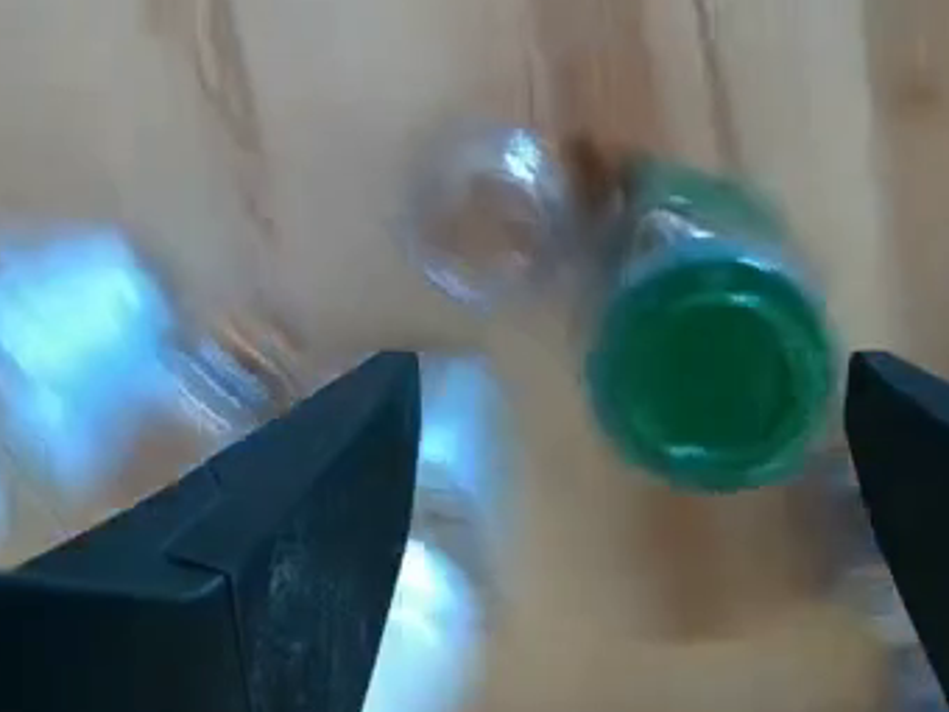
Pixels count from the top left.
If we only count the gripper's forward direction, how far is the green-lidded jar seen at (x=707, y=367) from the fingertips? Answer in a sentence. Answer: Projected onto the approach axis, the distance from the fingertips to the green-lidded jar seen at (x=707, y=367) comes to 0.040 m.
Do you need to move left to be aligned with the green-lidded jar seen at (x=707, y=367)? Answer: No
